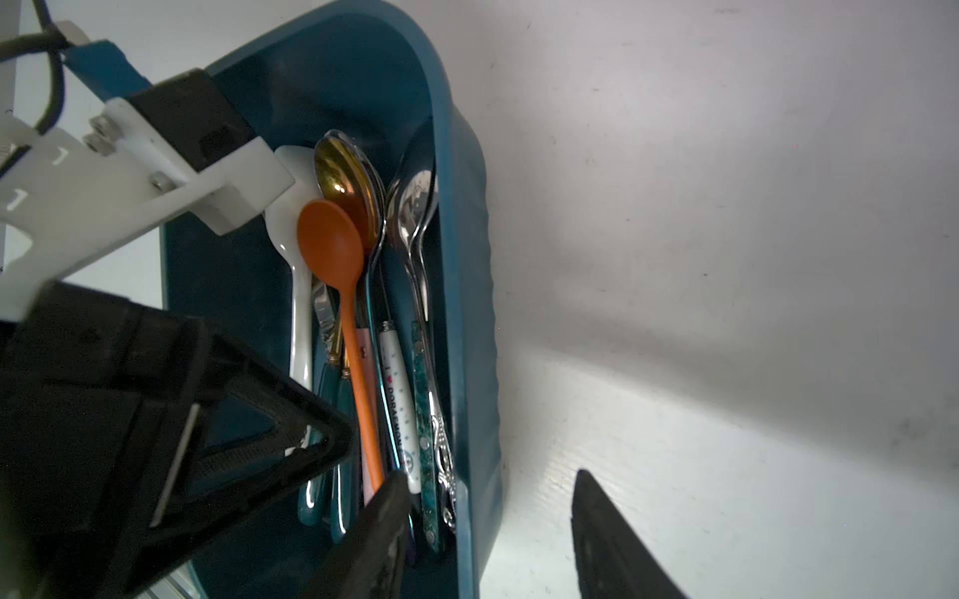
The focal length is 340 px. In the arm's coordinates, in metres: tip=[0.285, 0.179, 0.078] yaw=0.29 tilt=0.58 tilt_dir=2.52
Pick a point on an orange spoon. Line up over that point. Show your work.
Orange spoon: pixel (332, 248)
Spot straight below the gripper: (535, 410)
Offset right in the image ≈ -0.107 m
Offset up in the image ≈ 0.074 m
Image right, in the arm's axes = (cos(yaw), sin(yaw)) = (cos(0.29), sin(0.29)) = (0.958, 0.286)
Image up, in the arm's axes = (-sin(yaw), cos(yaw)) = (-0.286, 0.958)
Move = offset right × image right + offset up × image up = -0.107 × (0.958, 0.286) + 0.074 × (-0.286, 0.958) = (-0.124, 0.040) m
Goal = tip + move = (0.285, 0.179) + (-0.124, 0.040) = (0.161, 0.219) m
Length of the move = √((-0.124)² + 0.040²) = 0.130 m
Lined up before moving (within 0.02 m)? 0.130 ≥ 0.02, so no
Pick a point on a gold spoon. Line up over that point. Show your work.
Gold spoon: pixel (342, 176)
Spot straight below the gripper: (535, 410)
Offset right in the image ≈ -0.097 m
Offset up in the image ≈ 0.108 m
Image right, in the arm's axes = (cos(yaw), sin(yaw)) = (cos(0.29), sin(0.29)) = (0.958, 0.286)
Image up, in the arm's axes = (-sin(yaw), cos(yaw)) = (-0.286, 0.958)
Move = offset right × image right + offset up × image up = -0.097 × (0.958, 0.286) + 0.108 × (-0.286, 0.958) = (-0.124, 0.076) m
Goal = tip + move = (0.285, 0.179) + (-0.124, 0.076) = (0.161, 0.255) m
Length of the move = √((-0.124)² + 0.076²) = 0.145 m
Lined up before moving (within 0.02 m)? 0.145 ≥ 0.02, so no
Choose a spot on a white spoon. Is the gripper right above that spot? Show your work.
White spoon: pixel (298, 311)
Spot straight below the gripper: (535, 410)
Offset right in the image ≈ -0.143 m
Offset up in the image ≈ 0.041 m
Image right, in the arm's axes = (cos(yaw), sin(yaw)) = (cos(0.29), sin(0.29)) = (0.958, 0.286)
Image up, in the arm's axes = (-sin(yaw), cos(yaw)) = (-0.286, 0.958)
Move = offset right × image right + offset up × image up = -0.143 × (0.958, 0.286) + 0.041 × (-0.286, 0.958) = (-0.149, -0.002) m
Goal = tip + move = (0.285, 0.179) + (-0.149, -0.002) = (0.136, 0.177) m
Length of the move = √((-0.149)² + (-0.002)²) = 0.149 m
Lined up (within 0.02 m)? 0.149 ≥ 0.02, so no
